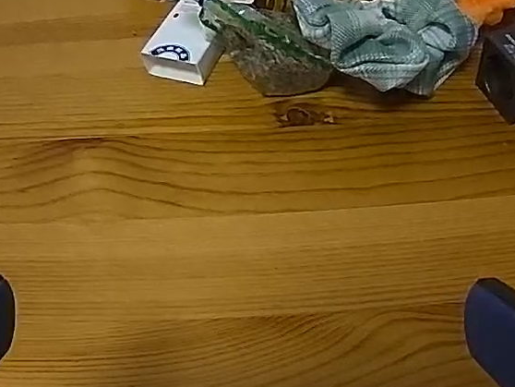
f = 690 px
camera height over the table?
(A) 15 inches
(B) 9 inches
(B) 9 inches
